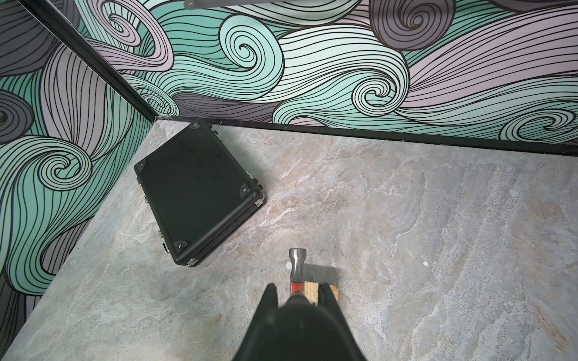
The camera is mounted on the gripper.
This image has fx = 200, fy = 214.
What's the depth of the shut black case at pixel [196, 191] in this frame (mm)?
459
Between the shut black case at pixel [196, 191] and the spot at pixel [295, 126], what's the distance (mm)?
310
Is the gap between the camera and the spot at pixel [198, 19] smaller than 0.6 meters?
yep
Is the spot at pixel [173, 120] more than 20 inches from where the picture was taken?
yep
